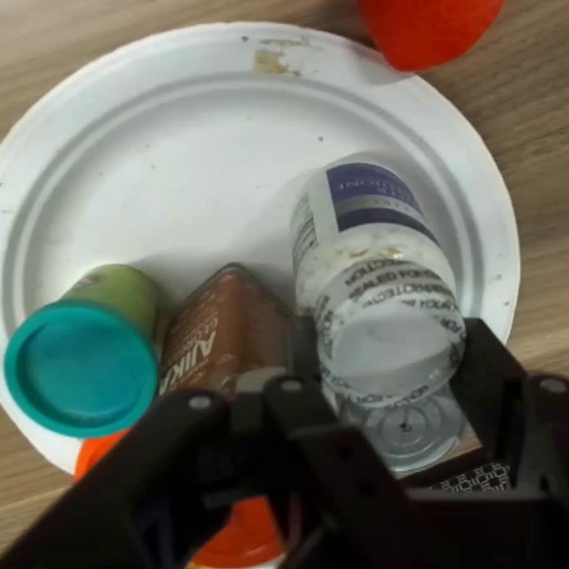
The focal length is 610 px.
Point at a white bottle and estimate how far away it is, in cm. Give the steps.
Location: (376, 278)
Edge pixels: (297, 310), (444, 256)
Size in the image = sqrt((444 - 297)^2 + (310 - 256)^2) = 157 px
Physical size: about 4.4 cm
Distance = focal length * physical size / size in the image = 610 * 4.4 / 157 = 17.1 cm
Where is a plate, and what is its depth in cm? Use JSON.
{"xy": [173, 170], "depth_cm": 23.2}
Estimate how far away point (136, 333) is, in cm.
20.1
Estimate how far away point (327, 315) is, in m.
0.163
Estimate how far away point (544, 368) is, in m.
0.290
